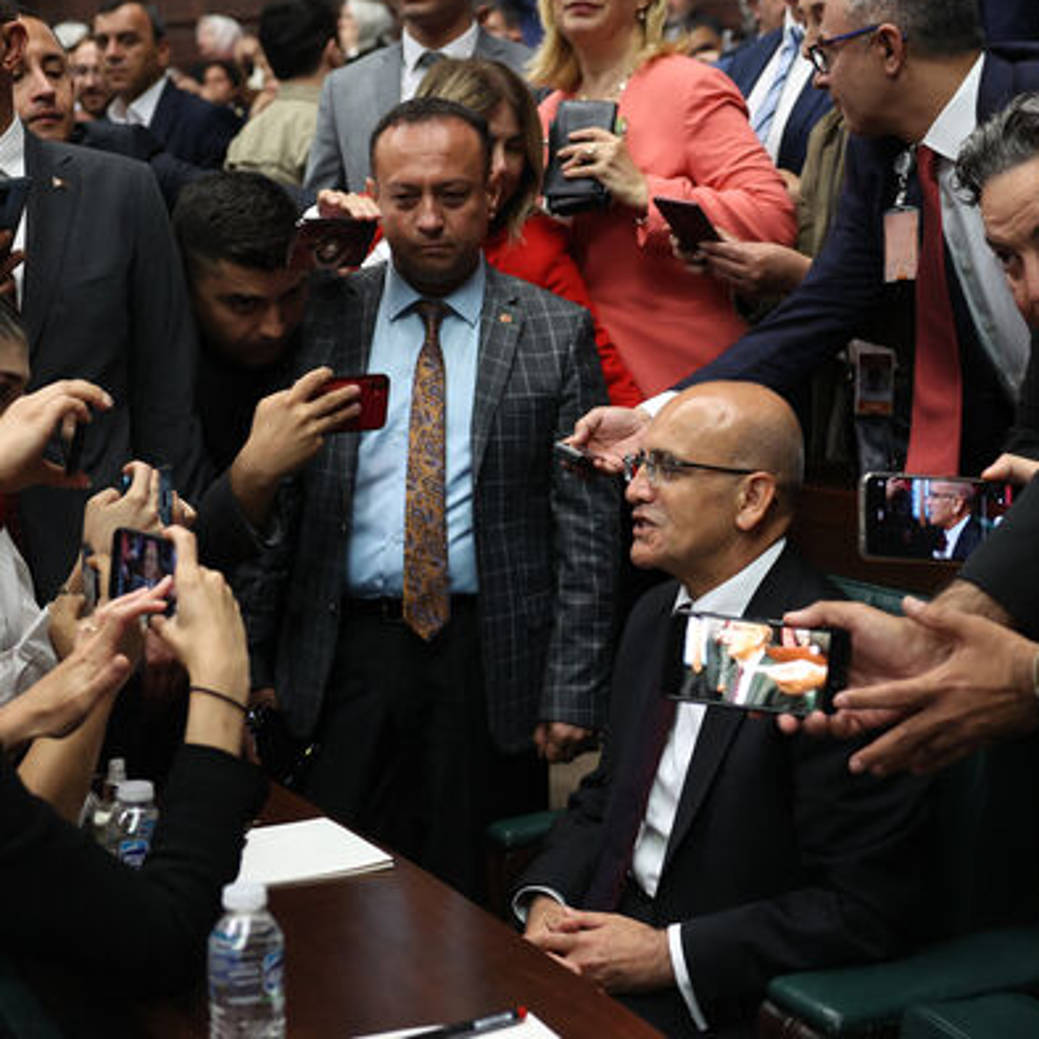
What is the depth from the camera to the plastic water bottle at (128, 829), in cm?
187.4
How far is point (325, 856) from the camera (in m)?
1.947
